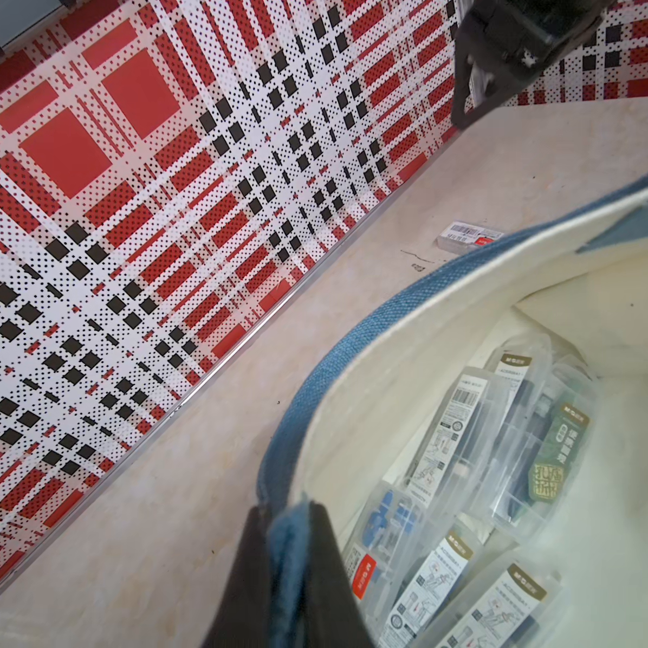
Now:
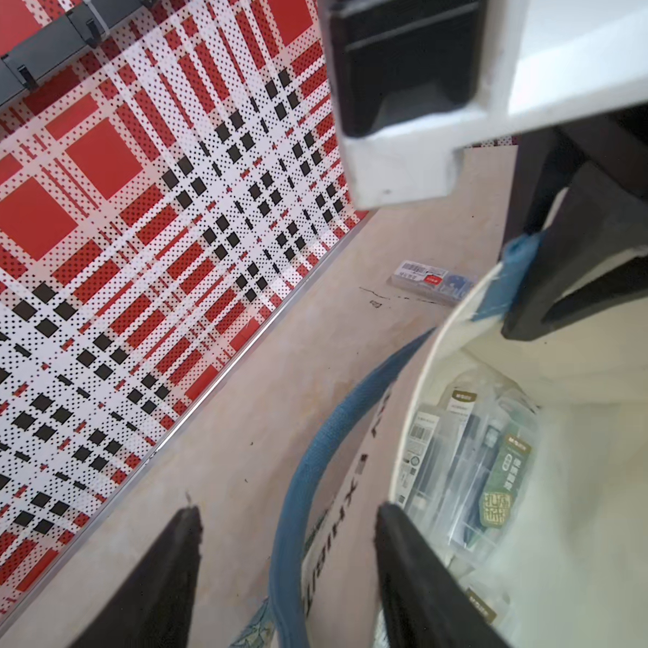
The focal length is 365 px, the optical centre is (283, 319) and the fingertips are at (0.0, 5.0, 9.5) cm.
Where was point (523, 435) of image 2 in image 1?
[580, 406]
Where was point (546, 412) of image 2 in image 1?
[608, 383]
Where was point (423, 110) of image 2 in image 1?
out of view
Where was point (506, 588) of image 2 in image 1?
[557, 566]
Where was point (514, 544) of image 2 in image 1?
[567, 521]
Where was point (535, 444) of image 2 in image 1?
[593, 416]
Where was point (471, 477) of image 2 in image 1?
[520, 447]
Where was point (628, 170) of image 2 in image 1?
out of view
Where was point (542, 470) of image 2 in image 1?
[600, 443]
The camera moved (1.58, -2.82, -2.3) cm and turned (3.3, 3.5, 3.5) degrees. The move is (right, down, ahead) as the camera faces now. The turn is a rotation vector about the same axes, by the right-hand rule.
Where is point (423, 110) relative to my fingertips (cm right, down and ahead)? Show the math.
In image 1: out of view, so can't triangulate
Depth by eye ≈ 7.6 cm
Right of the camera ≈ 2.9 cm
Down from the camera ≈ -4.1 cm
From the fingertips = (right, down, depth) − fingertips = (2.9, -4.1, 7.6) − (0.0, 5.0, 9.5) = (2.9, -9.1, -1.9) cm
Between the fingers? no
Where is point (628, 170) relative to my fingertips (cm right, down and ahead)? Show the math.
In image 1: out of view, so can't triangulate
Depth by eye ≈ 9.3 cm
Right of the camera ≈ 8.8 cm
Down from the camera ≈ -3.5 cm
From the fingertips = (right, down, depth) − fingertips = (8.8, -3.5, 9.3) − (0.0, 5.0, 9.5) = (8.8, -8.5, -0.2) cm
Between the fingers? no
